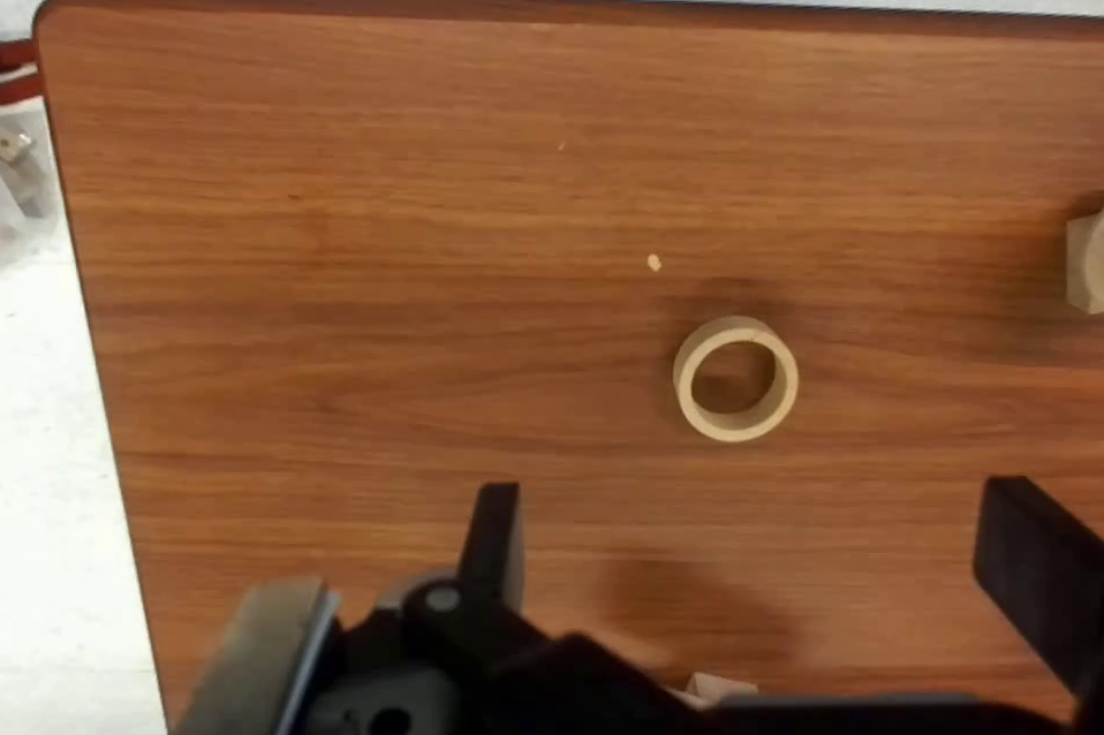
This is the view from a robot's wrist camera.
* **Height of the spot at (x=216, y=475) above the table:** 0.0 inches
